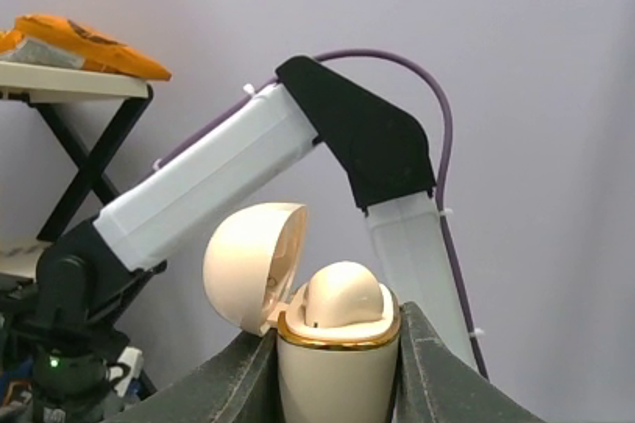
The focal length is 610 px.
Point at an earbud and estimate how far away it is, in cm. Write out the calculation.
Location: (342, 289)
Edge pixels: (306, 295), (381, 295)
Apparent span = 381 - 306 = 75 px
Real span ≈ 1.5 cm
Depth = focal length * real span / apparent span = 610 * 1.5 / 75 = 12.2 cm
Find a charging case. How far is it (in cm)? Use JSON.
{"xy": [339, 367], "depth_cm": 10.2}
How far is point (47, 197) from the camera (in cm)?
82.2
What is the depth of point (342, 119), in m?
0.437
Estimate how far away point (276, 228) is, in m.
0.116
